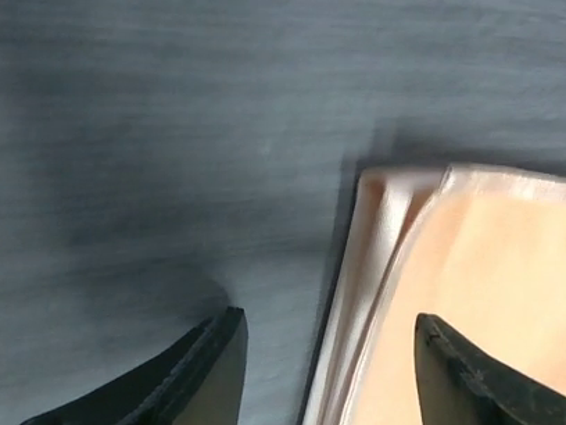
Q1. From the camera, how far is the surface at <520, 299>? Report lengths in cm. Number only.
A1. 20.8

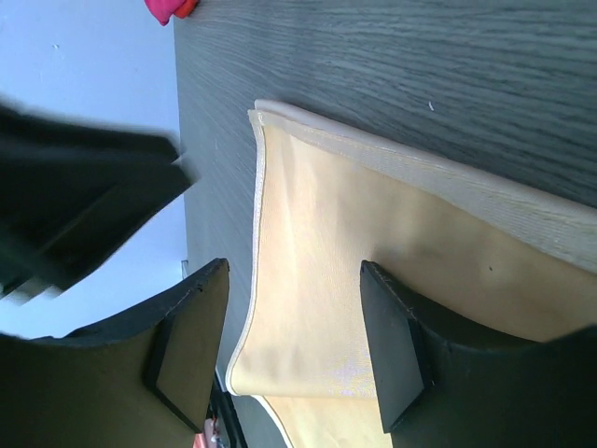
Q2. From the camera, how far is the surface at <238, 233>? Report lengths in cm. Number only.
A2. 34.1

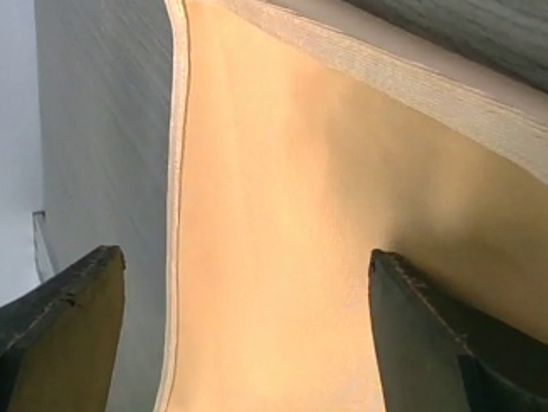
Q3. From the camera, how far is the surface at <300, 407>? Report lengths in cm. Number only.
A3. 20.6

